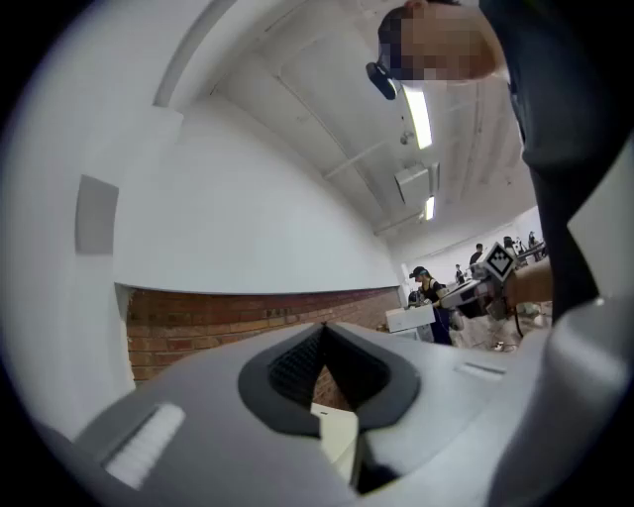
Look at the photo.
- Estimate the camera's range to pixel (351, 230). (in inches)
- Depth: 87.2in.
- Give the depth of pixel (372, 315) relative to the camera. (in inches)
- Close to 82.3in.
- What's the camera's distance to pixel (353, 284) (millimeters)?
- 1574mm from the camera.
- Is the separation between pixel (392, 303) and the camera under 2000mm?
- No.
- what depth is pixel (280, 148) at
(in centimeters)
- It's roughly 140.2cm from the lens.
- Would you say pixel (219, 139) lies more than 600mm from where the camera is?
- Yes.
